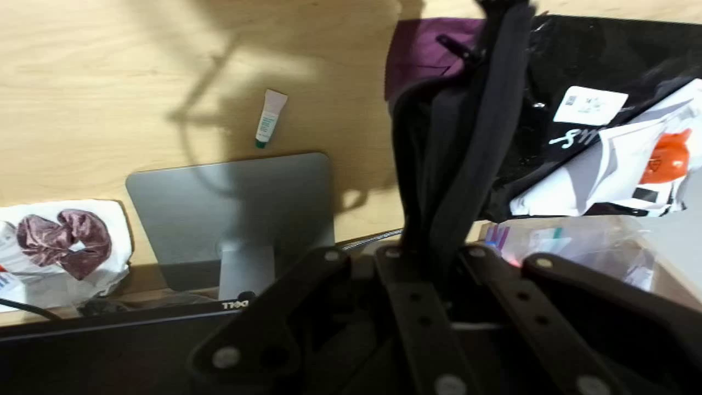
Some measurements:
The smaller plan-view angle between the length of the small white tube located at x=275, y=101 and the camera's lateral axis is 70°.
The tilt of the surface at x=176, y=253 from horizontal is 1°.
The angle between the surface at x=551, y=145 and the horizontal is 8°.
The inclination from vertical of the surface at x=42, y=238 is 71°.
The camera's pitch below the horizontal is 53°.
